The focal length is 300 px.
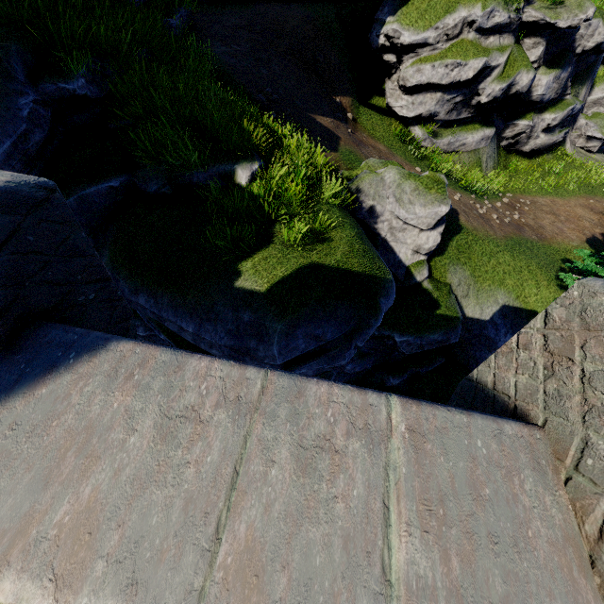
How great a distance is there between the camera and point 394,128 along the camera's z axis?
1538cm

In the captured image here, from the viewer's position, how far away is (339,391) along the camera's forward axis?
145cm

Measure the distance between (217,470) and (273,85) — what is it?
522 inches

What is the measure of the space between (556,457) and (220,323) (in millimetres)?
5128

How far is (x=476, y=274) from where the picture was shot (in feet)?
38.7

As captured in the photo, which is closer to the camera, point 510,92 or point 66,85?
point 66,85

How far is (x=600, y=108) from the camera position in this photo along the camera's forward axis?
2253 cm

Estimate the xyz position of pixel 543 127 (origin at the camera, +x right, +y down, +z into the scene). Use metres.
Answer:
(14.16, -10.22, 17.73)

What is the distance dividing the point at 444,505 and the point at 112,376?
153cm

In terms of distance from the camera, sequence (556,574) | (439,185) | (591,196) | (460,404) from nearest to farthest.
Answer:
(556,574)
(460,404)
(439,185)
(591,196)

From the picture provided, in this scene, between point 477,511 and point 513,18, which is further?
point 513,18

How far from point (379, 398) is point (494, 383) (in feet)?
2.98

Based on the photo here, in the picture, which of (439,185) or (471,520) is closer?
(471,520)

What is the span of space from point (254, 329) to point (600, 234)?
1956cm

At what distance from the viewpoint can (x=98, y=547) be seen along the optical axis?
1.03 meters

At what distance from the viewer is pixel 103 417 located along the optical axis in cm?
129

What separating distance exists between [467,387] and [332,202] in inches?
242

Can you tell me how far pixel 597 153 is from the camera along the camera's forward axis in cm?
2202

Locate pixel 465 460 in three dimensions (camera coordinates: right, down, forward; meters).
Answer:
(0.70, 0.68, 1.30)

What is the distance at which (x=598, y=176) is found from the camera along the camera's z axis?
19.0 m

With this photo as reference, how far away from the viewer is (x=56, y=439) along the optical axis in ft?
4.03

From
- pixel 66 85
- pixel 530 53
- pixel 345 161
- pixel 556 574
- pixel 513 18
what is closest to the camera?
pixel 556 574

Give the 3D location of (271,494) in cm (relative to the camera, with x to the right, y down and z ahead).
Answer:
(-12, 74, 116)
